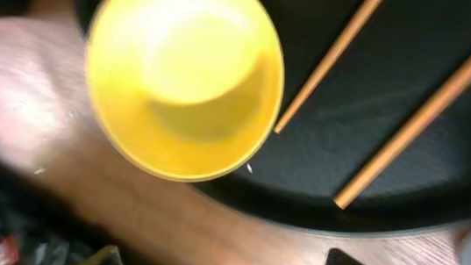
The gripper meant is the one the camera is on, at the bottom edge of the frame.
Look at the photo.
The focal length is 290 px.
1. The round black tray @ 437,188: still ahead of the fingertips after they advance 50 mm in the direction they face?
Yes
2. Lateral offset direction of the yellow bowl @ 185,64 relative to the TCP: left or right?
left
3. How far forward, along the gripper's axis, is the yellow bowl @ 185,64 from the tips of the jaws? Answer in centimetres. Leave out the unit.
14.0
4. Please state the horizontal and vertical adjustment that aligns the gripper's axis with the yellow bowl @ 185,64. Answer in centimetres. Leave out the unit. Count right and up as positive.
-2.6, 4.7
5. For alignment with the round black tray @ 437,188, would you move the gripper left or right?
right
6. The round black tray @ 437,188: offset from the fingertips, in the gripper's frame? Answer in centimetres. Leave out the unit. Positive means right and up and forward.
14.5, -2.7, 9.4
